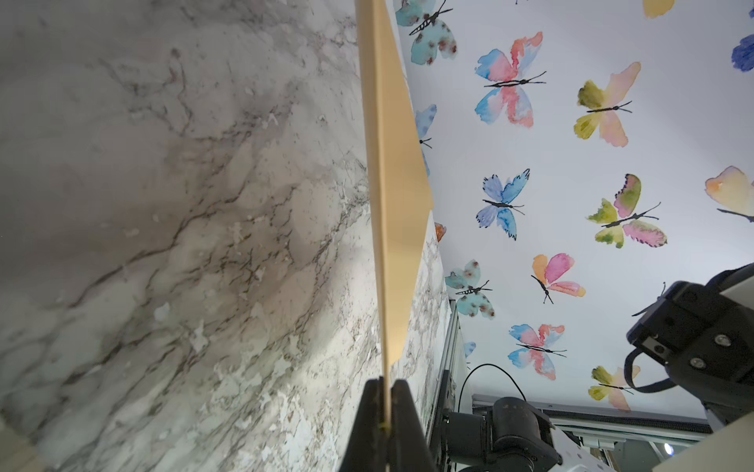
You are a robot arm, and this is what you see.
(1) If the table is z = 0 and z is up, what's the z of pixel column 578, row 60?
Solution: 0.288 metres
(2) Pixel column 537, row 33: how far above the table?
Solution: 0.229 metres
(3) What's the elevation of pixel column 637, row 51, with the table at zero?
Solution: 0.365 metres
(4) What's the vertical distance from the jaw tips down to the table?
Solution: 0.082 metres
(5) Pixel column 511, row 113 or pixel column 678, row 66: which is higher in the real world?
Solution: pixel column 678, row 66
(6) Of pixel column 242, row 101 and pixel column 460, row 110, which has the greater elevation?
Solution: pixel column 460, row 110
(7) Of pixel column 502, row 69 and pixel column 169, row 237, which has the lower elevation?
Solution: pixel column 169, row 237
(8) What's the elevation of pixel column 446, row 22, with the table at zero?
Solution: 0.081 metres
